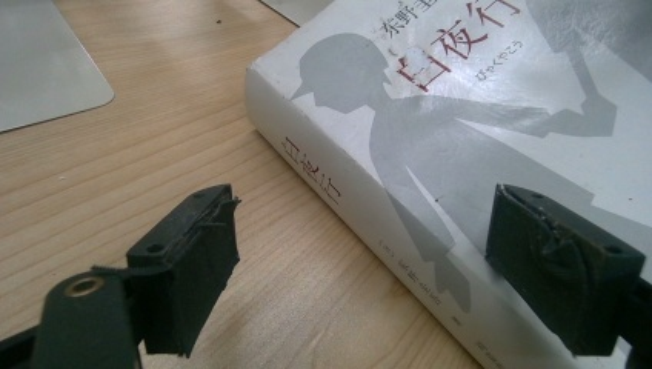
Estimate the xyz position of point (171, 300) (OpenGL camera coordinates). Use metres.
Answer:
(-0.031, -0.023, -0.067)

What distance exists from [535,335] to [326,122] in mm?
97

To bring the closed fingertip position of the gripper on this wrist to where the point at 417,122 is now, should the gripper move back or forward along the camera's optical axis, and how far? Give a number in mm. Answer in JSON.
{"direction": "forward", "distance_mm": 21}

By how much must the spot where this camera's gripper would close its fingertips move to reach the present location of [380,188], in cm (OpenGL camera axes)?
(1.0, 0.6, -0.8)

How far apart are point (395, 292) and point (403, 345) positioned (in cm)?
2.0

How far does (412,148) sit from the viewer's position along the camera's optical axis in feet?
0.422

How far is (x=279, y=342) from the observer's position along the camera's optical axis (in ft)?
0.391

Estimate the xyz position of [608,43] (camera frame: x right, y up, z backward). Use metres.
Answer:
(0.120, 0.060, -0.141)

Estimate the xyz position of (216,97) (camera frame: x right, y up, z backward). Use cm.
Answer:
(-6.4, 5.1, -19.4)

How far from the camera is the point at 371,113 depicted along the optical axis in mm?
136

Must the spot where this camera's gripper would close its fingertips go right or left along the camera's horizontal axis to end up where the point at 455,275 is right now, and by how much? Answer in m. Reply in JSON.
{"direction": "right", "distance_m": 0.033}

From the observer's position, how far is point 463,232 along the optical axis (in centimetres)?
11.1

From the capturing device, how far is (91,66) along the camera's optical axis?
0.634 ft

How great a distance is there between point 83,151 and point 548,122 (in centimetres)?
20.4

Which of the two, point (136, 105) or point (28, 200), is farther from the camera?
point (136, 105)

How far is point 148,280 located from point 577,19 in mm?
190

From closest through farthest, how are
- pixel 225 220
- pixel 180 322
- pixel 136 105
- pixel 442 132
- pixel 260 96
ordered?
pixel 180 322 → pixel 225 220 → pixel 442 132 → pixel 260 96 → pixel 136 105

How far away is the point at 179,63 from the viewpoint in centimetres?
21.0

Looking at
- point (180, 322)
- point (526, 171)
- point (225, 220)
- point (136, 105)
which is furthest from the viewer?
point (136, 105)

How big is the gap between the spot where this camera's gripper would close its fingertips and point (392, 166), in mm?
23

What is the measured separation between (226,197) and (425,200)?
67 mm

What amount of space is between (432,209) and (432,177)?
0.043 ft

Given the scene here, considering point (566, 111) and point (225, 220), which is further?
point (566, 111)

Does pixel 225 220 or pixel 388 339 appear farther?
pixel 388 339

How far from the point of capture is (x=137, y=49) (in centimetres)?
21.2

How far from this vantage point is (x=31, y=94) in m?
0.172

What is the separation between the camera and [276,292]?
0.130m
